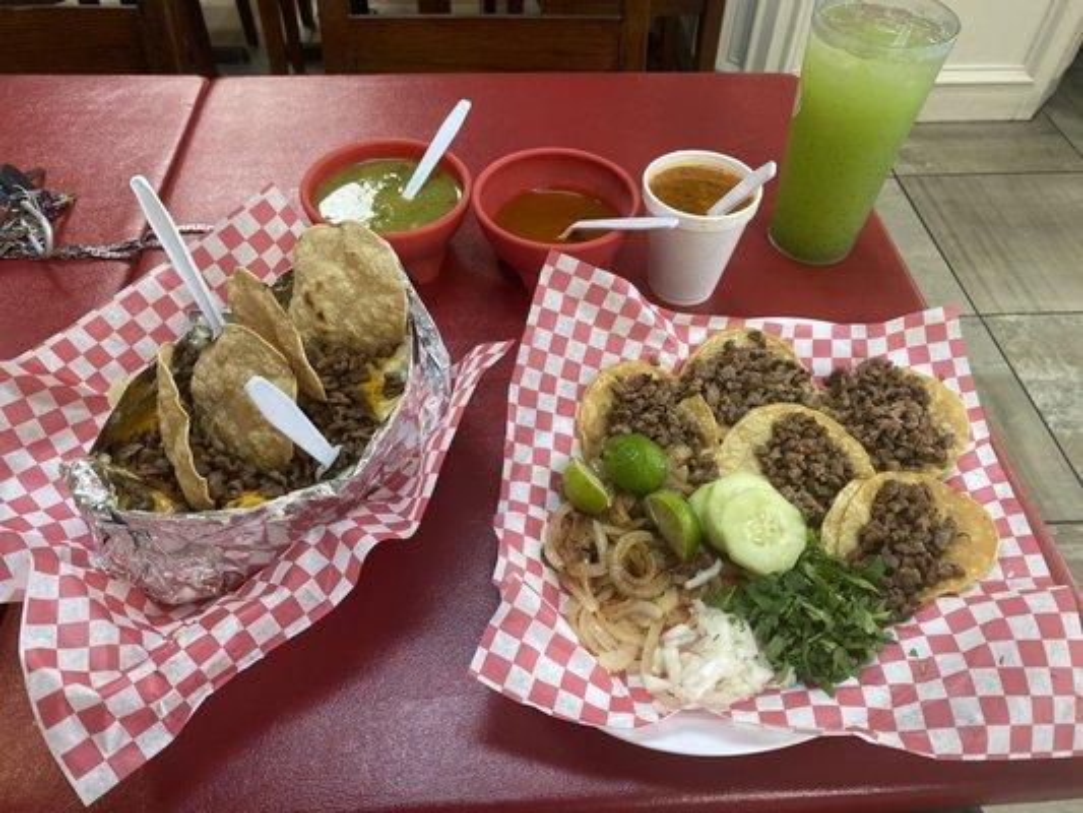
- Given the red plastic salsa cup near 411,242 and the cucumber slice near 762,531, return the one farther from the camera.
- the red plastic salsa cup
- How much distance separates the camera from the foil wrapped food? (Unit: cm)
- 66.8 cm
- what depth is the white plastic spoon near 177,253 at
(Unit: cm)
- 74.3 cm
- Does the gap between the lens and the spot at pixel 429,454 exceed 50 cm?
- yes
